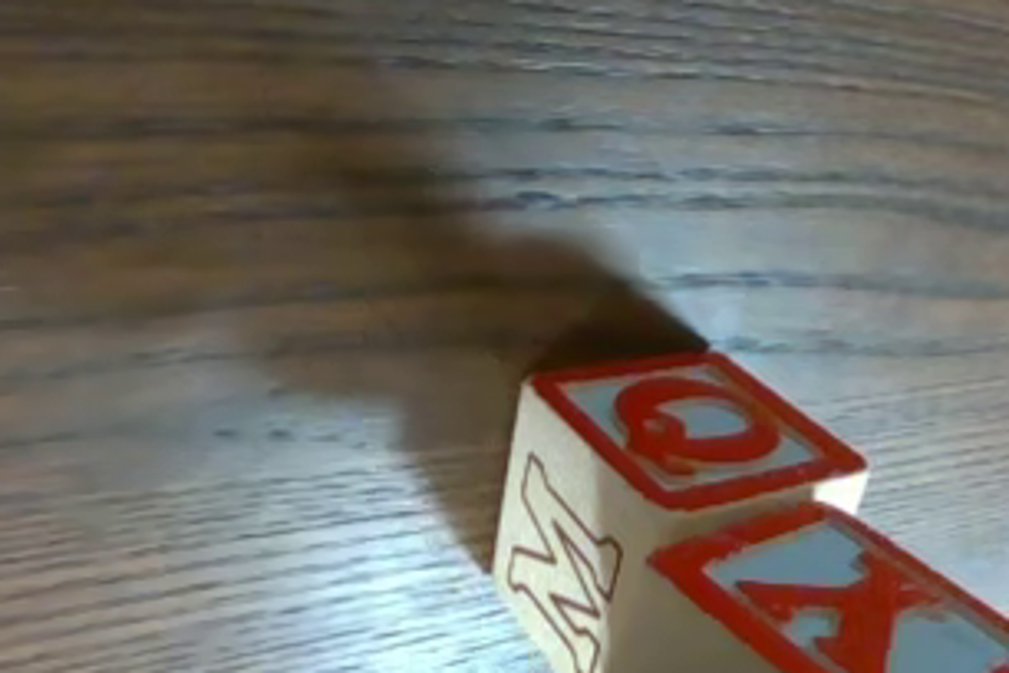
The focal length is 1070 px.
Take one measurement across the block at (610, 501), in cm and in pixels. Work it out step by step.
Actual size ≈ 4.1 cm
Opposite edges: (496, 584), (767, 390)
Size in pixels = sqrt((767 - 496)^2 + (584 - 390)^2) = 333 px
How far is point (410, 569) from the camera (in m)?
0.13
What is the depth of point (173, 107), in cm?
9.0
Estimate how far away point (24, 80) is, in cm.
8.4
